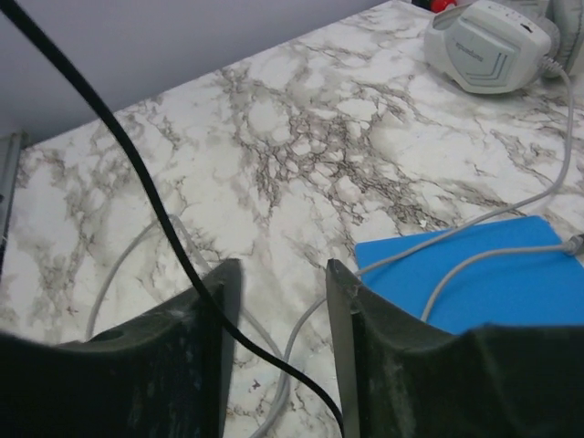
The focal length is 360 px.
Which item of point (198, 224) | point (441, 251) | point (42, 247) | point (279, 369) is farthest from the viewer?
point (42, 247)

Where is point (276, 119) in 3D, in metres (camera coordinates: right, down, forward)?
(-0.025, -0.137, 0.477)

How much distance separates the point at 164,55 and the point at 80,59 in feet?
0.427

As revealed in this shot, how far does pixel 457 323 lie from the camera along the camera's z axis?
24.7cm

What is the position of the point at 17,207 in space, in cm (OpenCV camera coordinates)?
(-36.2, -1.8, 46.1)

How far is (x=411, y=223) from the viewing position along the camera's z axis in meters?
0.324

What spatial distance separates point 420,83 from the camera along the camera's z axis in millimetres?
467

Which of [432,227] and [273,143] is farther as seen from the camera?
[273,143]

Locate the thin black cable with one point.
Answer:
[142,172]

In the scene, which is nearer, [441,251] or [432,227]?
[441,251]

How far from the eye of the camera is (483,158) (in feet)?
1.176

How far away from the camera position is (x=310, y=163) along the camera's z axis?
404mm

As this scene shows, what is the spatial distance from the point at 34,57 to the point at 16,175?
187 mm

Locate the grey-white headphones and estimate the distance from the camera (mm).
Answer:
(488, 46), 369 mm

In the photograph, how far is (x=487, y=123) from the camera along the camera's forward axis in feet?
1.283

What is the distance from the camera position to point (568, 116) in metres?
0.376

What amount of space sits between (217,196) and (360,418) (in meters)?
0.350

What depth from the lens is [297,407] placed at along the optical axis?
24.2cm

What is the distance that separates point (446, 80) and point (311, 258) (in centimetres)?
31.6
